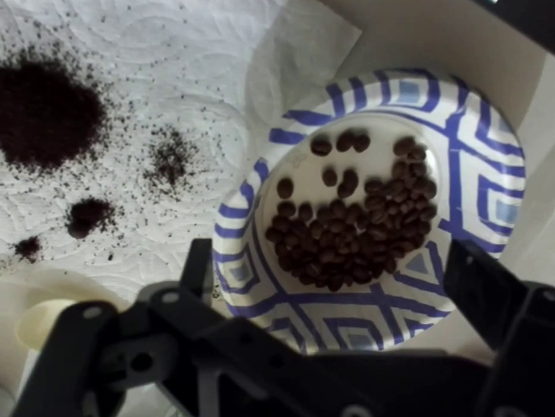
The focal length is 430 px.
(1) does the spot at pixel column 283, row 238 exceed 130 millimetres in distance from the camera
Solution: yes
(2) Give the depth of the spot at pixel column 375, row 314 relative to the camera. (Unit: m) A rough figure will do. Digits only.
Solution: 0.24
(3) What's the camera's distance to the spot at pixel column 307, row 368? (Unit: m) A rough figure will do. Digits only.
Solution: 0.08
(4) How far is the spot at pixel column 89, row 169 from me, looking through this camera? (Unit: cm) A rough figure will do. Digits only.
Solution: 19
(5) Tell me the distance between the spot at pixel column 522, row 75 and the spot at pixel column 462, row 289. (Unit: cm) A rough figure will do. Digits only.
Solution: 13
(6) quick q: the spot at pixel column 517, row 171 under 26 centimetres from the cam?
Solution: yes
